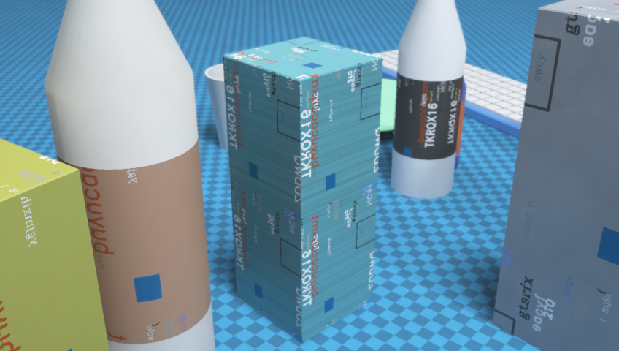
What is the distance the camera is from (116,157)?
32.9 centimetres

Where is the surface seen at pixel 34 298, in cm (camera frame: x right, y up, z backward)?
(-11.7, -5.2, -28.1)

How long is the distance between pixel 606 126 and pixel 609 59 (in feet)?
0.118

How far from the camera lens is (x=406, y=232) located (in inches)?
22.42

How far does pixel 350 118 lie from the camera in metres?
0.400

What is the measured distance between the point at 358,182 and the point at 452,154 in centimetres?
22.0

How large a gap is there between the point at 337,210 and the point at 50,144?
0.455m

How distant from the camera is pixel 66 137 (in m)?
0.332

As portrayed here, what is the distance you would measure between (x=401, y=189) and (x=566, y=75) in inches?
11.19

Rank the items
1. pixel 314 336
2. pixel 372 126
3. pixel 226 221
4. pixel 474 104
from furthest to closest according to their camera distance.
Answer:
pixel 474 104
pixel 226 221
pixel 314 336
pixel 372 126

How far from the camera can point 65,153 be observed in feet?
1.107

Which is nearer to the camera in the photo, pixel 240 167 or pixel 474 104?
pixel 240 167

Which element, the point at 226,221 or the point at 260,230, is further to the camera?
the point at 226,221

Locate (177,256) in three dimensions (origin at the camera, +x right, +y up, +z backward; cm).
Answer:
(-7.3, -4.5, -36.7)

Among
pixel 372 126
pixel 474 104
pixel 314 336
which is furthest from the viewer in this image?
pixel 474 104

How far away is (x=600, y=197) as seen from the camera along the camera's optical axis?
0.371m

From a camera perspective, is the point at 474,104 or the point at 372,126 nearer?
the point at 372,126

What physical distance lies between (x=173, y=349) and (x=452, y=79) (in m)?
0.337

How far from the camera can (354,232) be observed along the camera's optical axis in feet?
1.441

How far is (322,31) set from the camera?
4.040ft

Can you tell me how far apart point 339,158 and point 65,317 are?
0.183 m

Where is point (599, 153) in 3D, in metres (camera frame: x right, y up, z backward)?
(0.159, 0.012, -0.364)

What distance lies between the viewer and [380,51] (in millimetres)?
1104
